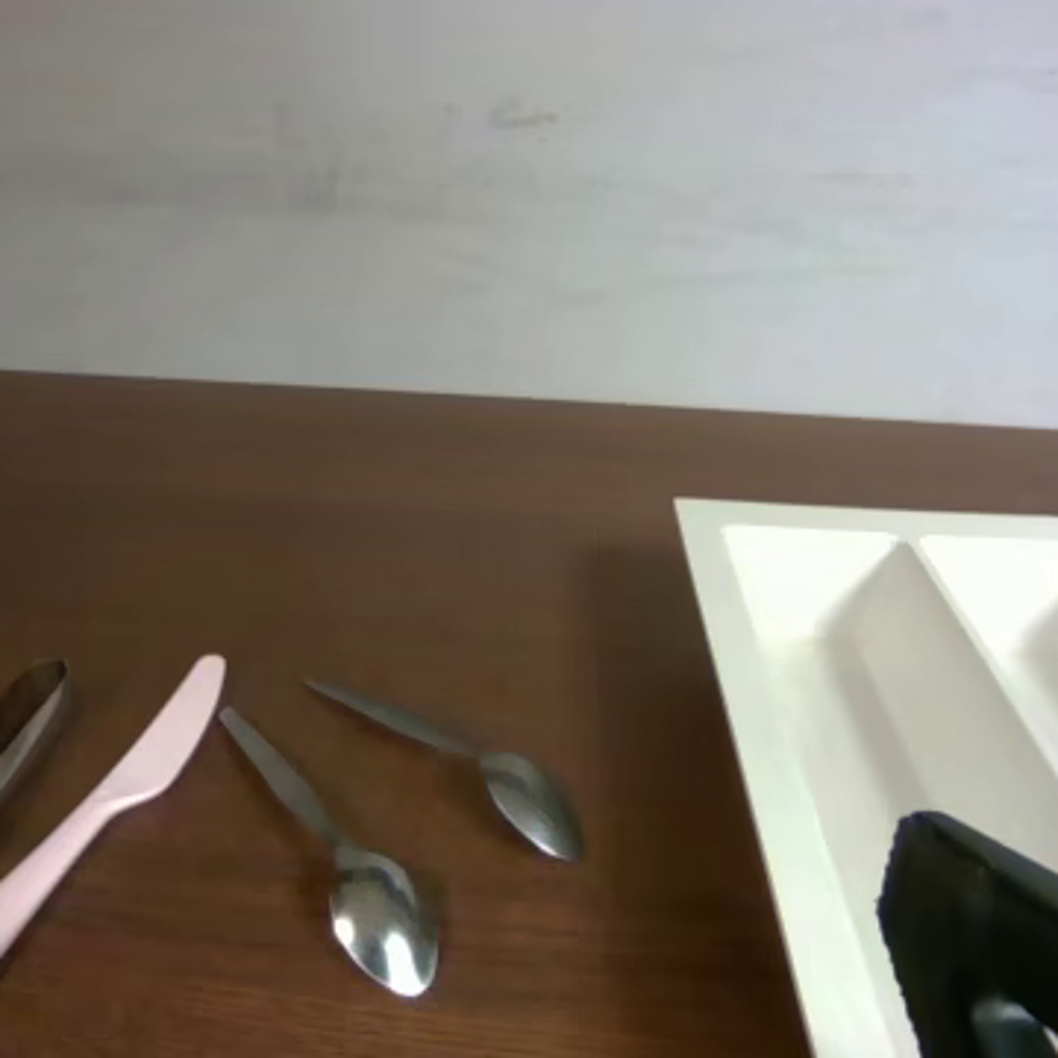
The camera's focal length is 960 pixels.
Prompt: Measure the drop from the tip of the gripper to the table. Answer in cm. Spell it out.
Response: seventeen centimetres

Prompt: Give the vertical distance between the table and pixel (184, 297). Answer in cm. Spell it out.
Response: five centimetres

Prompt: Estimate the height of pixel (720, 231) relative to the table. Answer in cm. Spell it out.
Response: eleven centimetres

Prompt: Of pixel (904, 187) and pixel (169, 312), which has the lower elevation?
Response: pixel (169, 312)

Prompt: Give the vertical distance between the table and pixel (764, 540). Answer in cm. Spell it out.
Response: four centimetres

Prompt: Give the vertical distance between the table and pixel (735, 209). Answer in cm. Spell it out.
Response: twelve centimetres

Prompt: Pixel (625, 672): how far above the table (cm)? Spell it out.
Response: zero centimetres

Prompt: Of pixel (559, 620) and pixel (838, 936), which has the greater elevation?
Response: pixel (838, 936)

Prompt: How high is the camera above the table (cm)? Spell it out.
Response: twenty-five centimetres

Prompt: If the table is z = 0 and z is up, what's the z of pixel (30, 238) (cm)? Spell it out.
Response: nine centimetres

